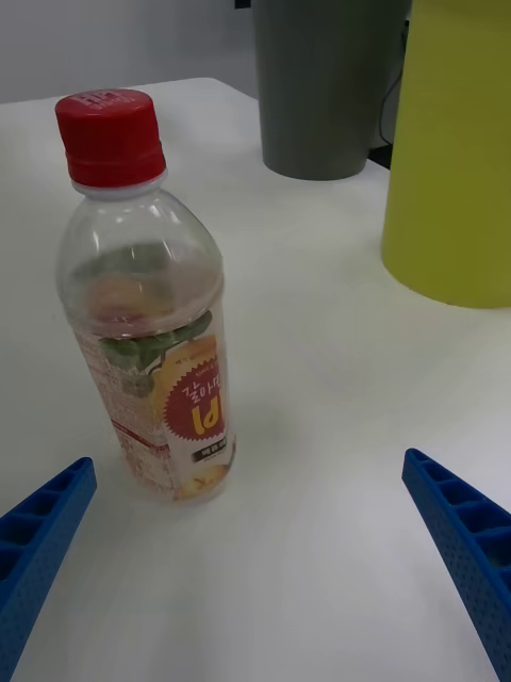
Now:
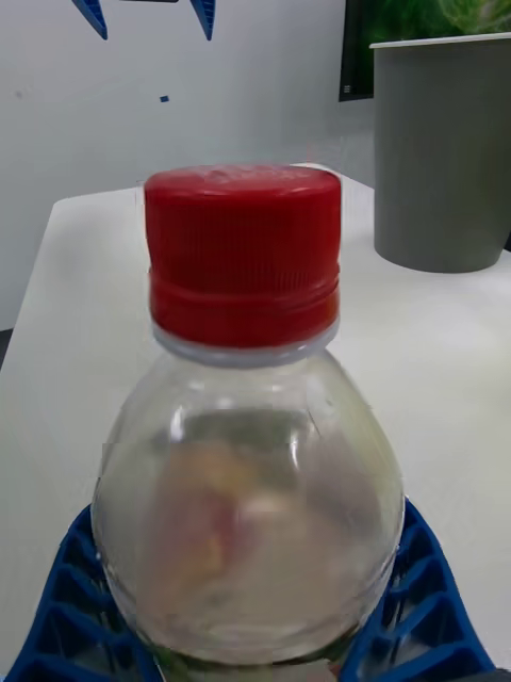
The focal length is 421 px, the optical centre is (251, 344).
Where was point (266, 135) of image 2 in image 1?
[157, 44]
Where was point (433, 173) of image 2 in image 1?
[302, 88]
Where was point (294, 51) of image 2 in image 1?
out of view
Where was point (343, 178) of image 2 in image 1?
[235, 93]
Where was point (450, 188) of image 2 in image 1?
[317, 102]
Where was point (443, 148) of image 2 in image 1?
[308, 65]
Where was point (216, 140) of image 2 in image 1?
[102, 47]
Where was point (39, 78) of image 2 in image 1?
out of view
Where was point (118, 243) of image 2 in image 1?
[13, 161]
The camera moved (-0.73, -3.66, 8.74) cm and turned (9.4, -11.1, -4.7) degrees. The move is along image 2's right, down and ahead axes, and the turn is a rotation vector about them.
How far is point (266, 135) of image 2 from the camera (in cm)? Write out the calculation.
Same point in image 1: (157, 44)
Lens distortion: too large to triangulate
Depth ≈ 179.5 cm
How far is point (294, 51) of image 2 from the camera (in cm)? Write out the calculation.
Same point in image 1: out of view, so can't triangulate
Depth ≈ 165.8 cm
